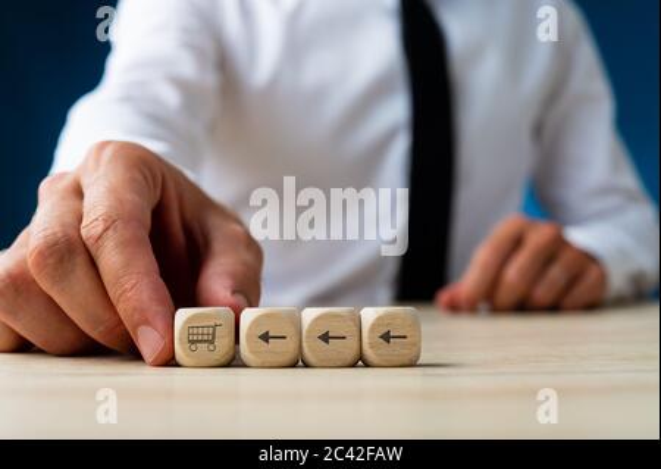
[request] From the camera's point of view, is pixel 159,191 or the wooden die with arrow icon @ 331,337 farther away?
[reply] pixel 159,191
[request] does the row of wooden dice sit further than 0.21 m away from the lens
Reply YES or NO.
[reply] YES
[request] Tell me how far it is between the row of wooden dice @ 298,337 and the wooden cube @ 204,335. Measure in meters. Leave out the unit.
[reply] 0.032
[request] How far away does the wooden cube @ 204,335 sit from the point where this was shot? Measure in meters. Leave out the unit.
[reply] 0.491
